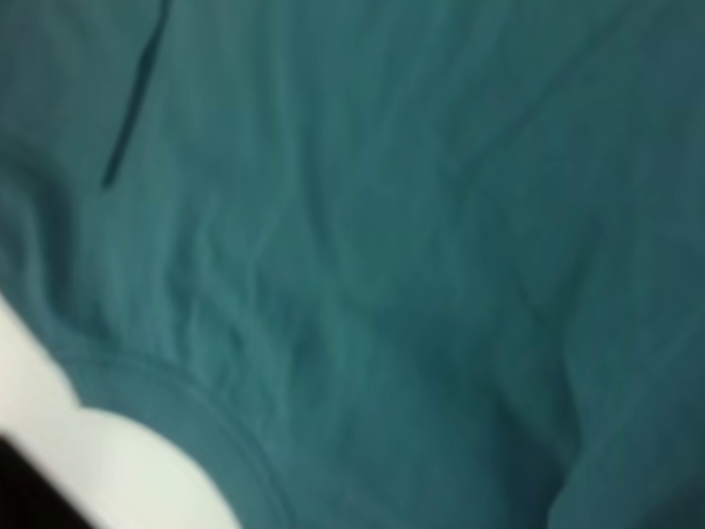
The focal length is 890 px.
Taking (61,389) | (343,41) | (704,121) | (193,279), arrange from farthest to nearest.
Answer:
(61,389)
(193,279)
(343,41)
(704,121)

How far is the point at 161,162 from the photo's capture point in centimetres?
38.1

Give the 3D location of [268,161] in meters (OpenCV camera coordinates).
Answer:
(-0.032, -0.039, 0.336)

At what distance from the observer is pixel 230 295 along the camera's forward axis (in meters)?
0.340

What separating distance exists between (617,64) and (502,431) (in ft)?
0.359

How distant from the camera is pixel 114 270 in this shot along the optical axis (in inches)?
15.53

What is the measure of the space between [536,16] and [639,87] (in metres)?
0.039

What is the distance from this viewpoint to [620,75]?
0.246 meters

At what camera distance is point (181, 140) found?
0.374 meters

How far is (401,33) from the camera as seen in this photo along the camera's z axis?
0.295 meters

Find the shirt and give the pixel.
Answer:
[448, 217]

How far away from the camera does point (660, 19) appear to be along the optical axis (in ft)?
0.782

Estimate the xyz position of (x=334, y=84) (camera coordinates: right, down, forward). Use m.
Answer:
(-0.006, -0.063, 0.316)

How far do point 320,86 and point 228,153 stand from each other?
0.054 metres

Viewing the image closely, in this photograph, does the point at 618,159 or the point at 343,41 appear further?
the point at 343,41

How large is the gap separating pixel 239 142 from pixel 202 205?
3.1 cm

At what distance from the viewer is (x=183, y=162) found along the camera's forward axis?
1.219 ft

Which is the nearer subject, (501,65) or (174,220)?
(501,65)
